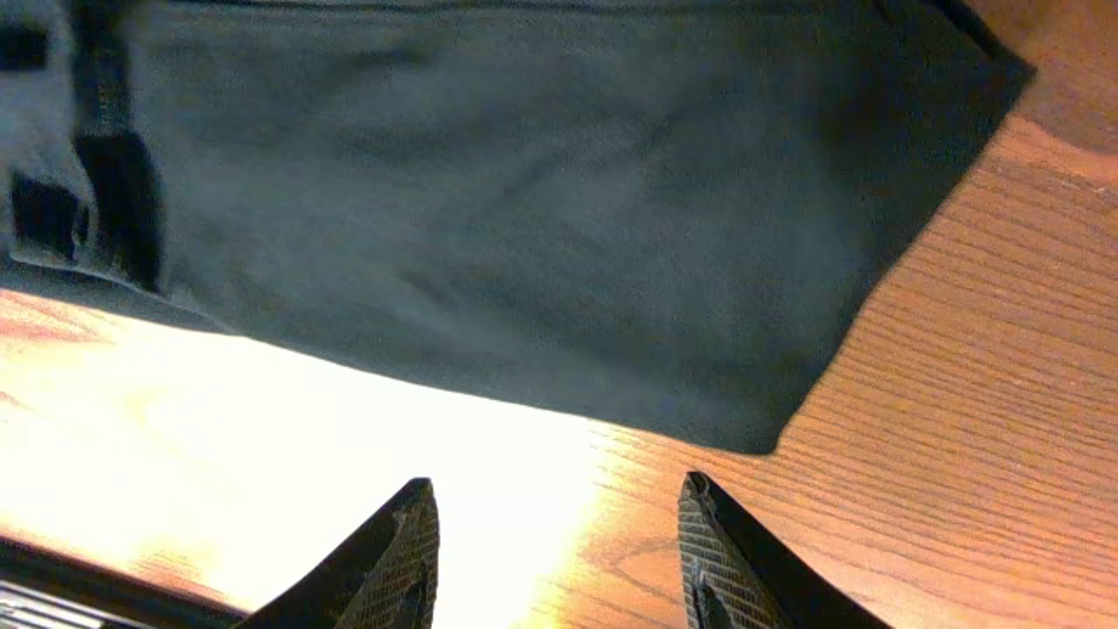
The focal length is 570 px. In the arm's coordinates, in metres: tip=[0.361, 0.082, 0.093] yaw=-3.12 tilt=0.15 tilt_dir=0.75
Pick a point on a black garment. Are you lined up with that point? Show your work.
Black garment: at (565, 207)
Going straight down, the gripper lands at: (591, 258)
Offset right in the image: about -0.009 m
Offset up in the image: about 0.017 m
Image right, in the arm's axes = (cos(yaw), sin(yaw)) = (cos(-3.12), sin(-3.12)) = (-1.000, -0.022)
Image up, in the arm's axes = (-sin(yaw), cos(yaw)) = (0.022, -1.000)
Move = offset right * image right + offset up * image up = -0.009 * (-1.000, -0.022) + 0.017 * (0.022, -1.000) = (0.009, -0.017) m
Target = tip + move = (0.361, 0.082) + (0.009, -0.017) = (0.370, 0.065) m
Length of the move = sqrt(0.009^2 + (-0.017)^2) = 0.019 m
Lined up (within 0.02 m)? 0.019 < 0.02, so yes
